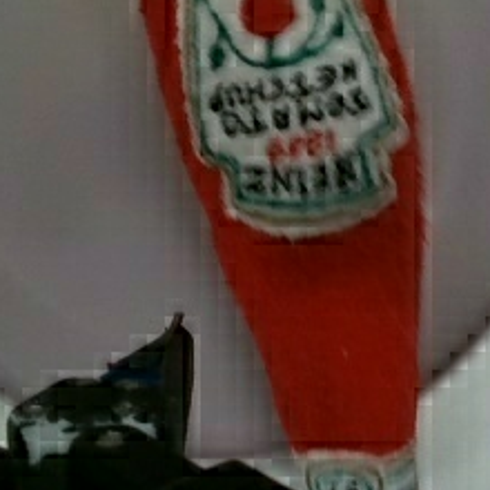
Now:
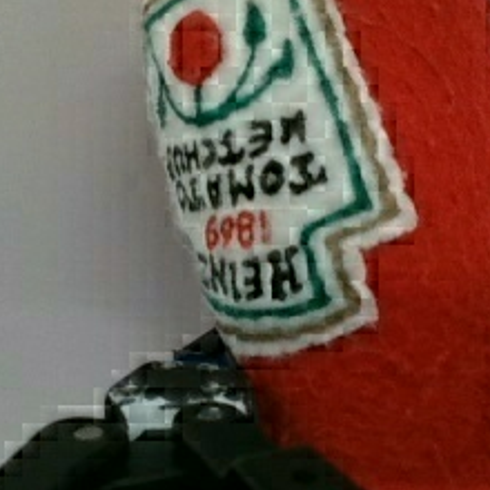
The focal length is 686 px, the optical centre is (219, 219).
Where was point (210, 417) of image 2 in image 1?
on the gripper
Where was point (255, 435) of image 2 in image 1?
on the gripper
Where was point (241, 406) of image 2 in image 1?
on the gripper
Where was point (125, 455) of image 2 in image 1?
on the gripper
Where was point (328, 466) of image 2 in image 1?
on the gripper
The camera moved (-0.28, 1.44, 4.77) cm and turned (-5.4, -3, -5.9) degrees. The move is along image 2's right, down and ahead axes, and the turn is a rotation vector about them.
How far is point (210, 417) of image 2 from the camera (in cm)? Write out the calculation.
In image 1: it moves with the camera, so can't triangulate
Depth by eye: about 10.7 cm
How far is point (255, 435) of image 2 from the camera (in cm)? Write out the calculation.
In image 1: it moves with the camera, so can't triangulate
Depth by eye: about 10.3 cm
